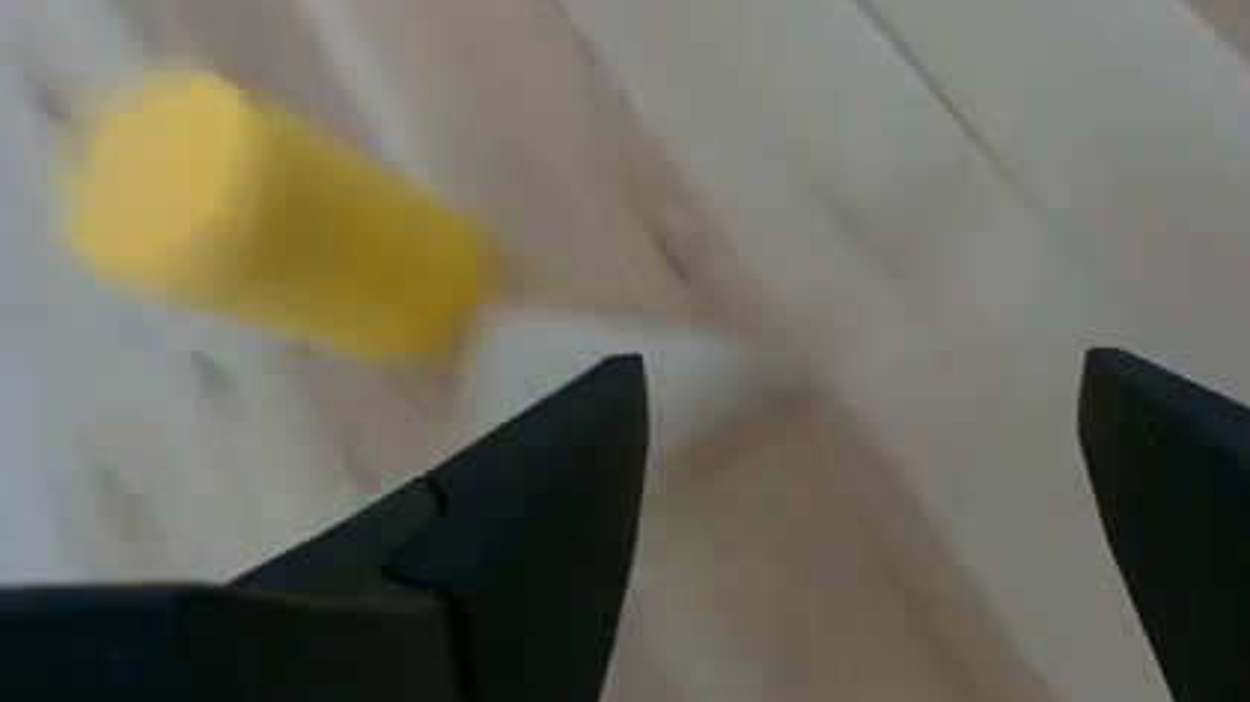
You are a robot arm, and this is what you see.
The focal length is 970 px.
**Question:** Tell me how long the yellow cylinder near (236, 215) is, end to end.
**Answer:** 0.063 metres

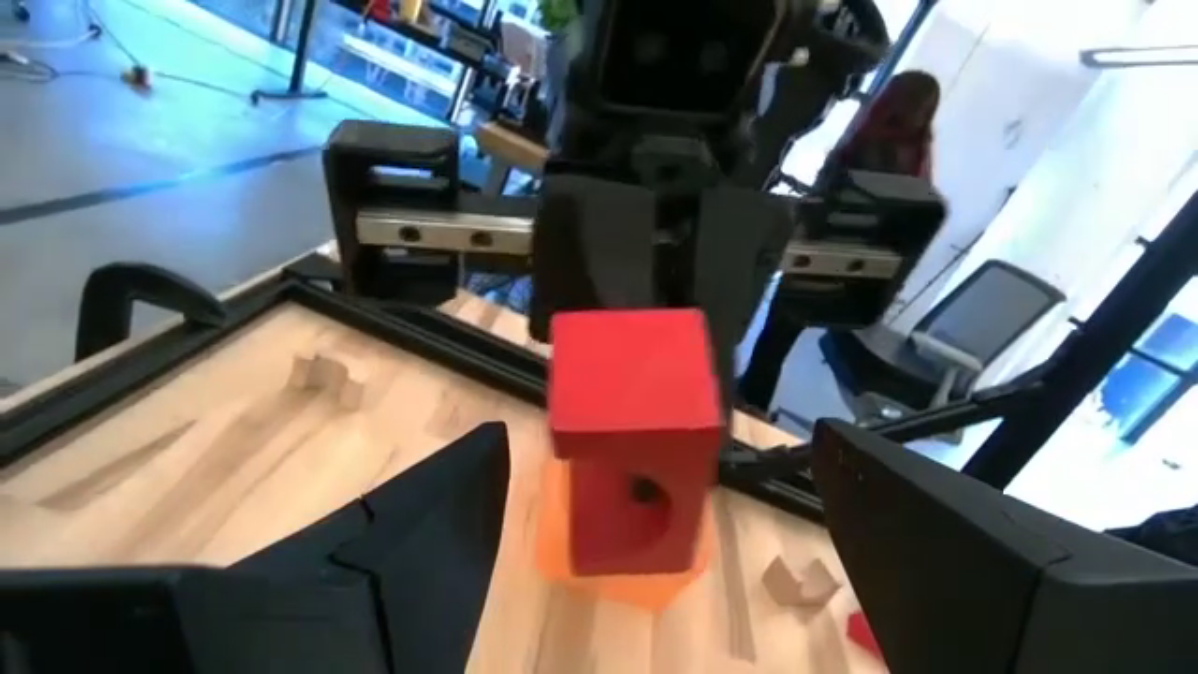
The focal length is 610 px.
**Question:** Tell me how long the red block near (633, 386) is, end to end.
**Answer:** 0.057 metres

